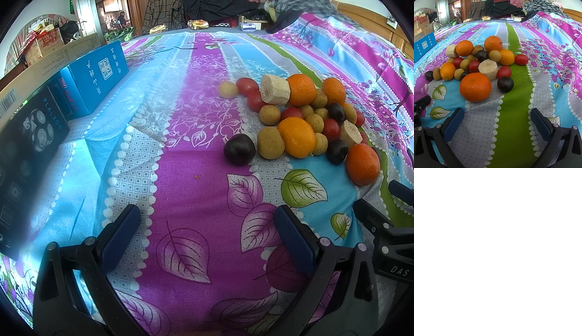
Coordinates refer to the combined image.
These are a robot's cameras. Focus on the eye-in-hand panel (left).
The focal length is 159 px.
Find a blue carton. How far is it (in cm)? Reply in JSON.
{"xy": [95, 77], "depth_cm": 17.6}
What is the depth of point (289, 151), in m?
0.126
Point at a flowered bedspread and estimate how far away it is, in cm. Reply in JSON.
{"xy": [191, 160], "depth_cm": 12.8}
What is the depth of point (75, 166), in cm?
12.1
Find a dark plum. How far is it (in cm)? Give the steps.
Position in the image: (239, 149)
Edges: (230, 139), (250, 162)
Apparent size = √((250 − 230)² + (162 − 139)²) = 30 px
True size ≈ 2.4 cm
Depth = focal length × true size ÷ apparent size = 159 × 2.4 ÷ 30 = 12.7 cm
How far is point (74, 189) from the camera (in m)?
0.107
